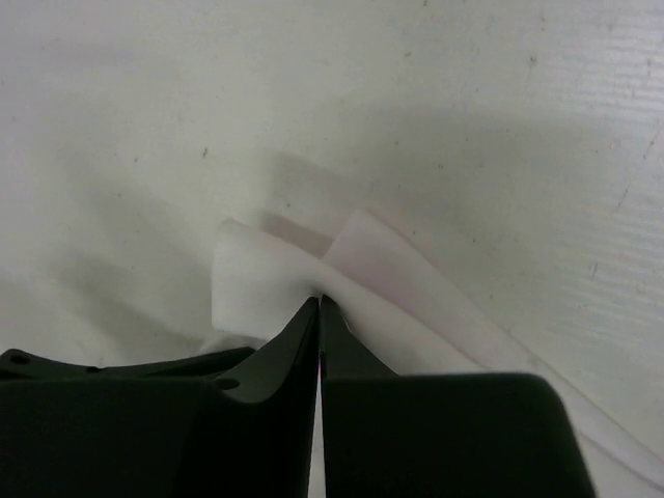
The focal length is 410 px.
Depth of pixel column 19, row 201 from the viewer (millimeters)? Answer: approximately 308 mm
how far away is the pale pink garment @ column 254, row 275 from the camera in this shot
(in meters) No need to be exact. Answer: approximately 0.17 m
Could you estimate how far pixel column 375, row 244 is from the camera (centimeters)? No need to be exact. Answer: approximately 17 cm
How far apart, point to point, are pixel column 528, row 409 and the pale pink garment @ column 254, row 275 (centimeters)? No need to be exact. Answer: approximately 15 cm
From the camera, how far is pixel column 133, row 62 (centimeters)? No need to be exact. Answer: approximately 21 cm
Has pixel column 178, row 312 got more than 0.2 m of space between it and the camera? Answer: yes
